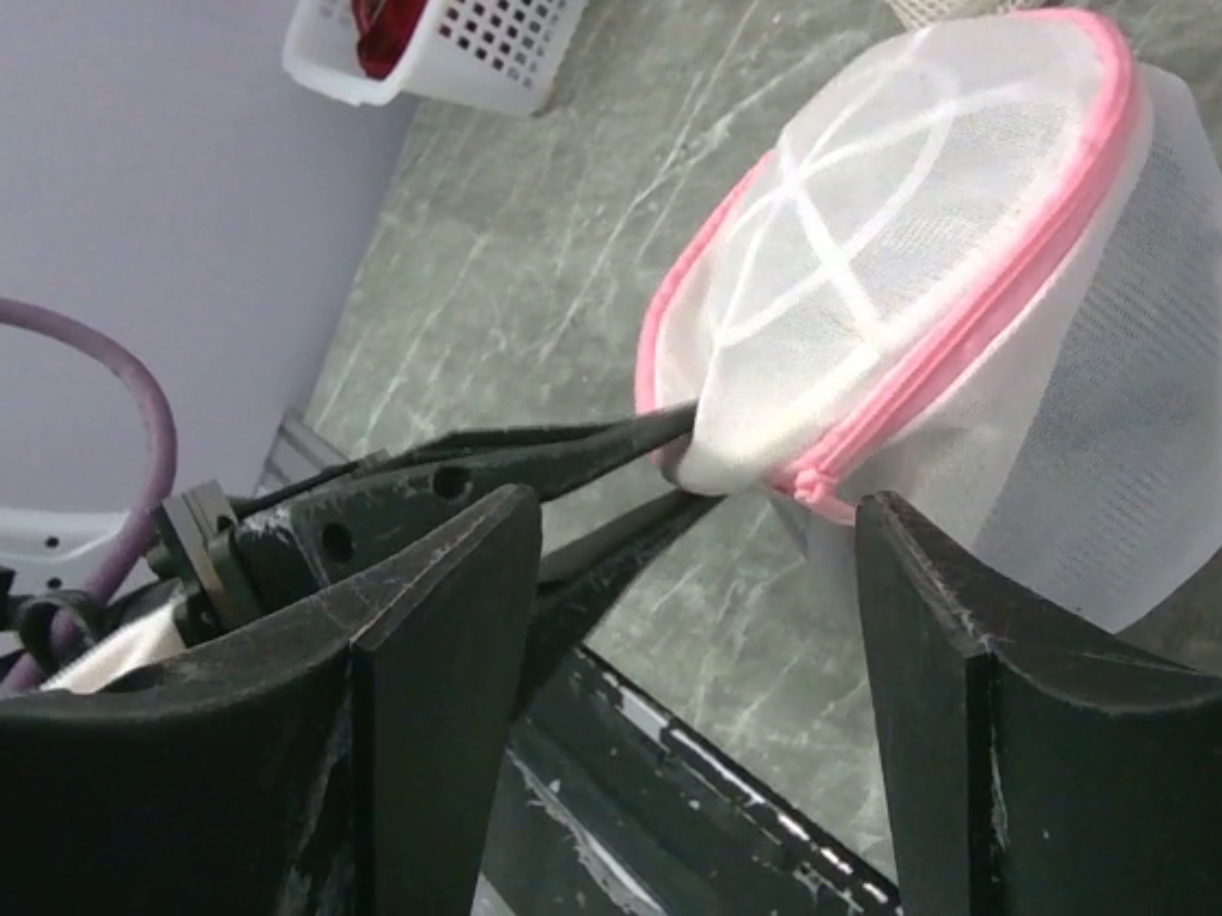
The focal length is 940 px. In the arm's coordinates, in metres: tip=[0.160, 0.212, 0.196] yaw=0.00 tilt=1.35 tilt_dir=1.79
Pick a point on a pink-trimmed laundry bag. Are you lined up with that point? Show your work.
Pink-trimmed laundry bag: pixel (949, 317)
Where the gripper would land if lowered vertically: (1165, 627)
Offset right in the image ≈ 0.023 m (measured parallel to the ground, though from here the point appears left of the landing spot)
Offset up in the image ≈ 0.042 m
Image right, in the arm's axes = (cos(yaw), sin(yaw)) = (cos(0.00), sin(0.00)) = (1.000, 0.000)
Image up, in the arm's axes = (-sin(yaw), cos(yaw)) = (0.000, 1.000)
Move = offset right × image right + offset up × image up = 0.023 × (1.000, 0.000) + 0.042 × (0.000, 1.000) = (0.023, 0.042) m
New position = tip + move = (0.160, 0.212) + (0.023, 0.042) = (0.183, 0.254) m
Length of the move = √(0.023² + 0.042²) = 0.048 m
Lined up (within 0.02 m)? 0.048 ≥ 0.02, so no
